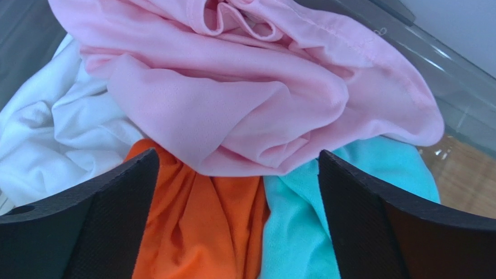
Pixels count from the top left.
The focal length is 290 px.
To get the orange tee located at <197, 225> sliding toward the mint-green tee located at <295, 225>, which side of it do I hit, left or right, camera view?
Left.
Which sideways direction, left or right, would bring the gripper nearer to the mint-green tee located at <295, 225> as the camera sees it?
Right.
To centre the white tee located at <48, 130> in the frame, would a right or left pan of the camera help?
Left.
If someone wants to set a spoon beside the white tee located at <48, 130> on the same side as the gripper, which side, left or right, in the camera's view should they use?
Right.
